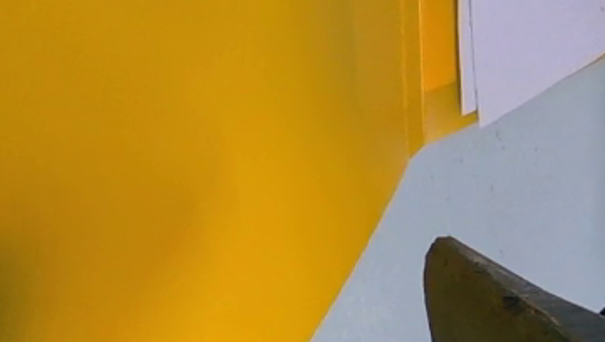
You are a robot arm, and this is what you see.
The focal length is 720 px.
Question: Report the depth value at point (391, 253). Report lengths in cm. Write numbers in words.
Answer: thirty-three centimetres

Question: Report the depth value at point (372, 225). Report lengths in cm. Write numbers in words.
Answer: thirty-one centimetres

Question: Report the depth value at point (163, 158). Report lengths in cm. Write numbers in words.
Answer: nineteen centimetres

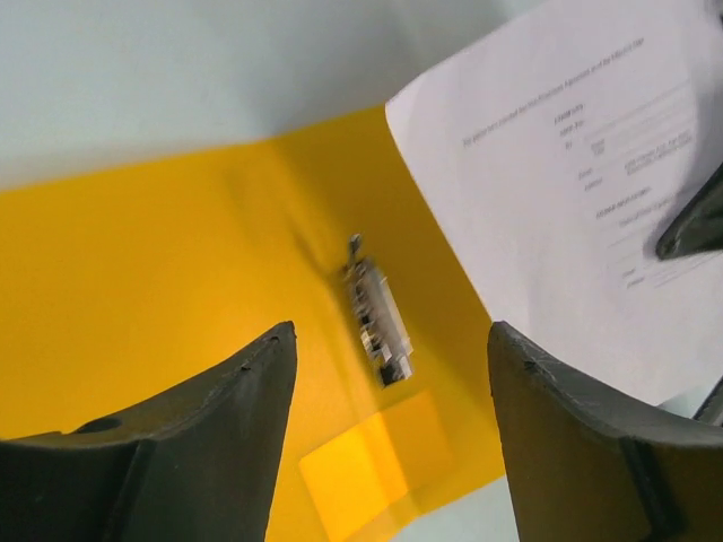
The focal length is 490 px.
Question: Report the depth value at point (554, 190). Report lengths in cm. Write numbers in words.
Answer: thirty centimetres

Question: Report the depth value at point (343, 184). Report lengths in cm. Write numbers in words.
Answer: thirty-eight centimetres

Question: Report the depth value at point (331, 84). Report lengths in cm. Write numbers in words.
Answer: thirty-nine centimetres

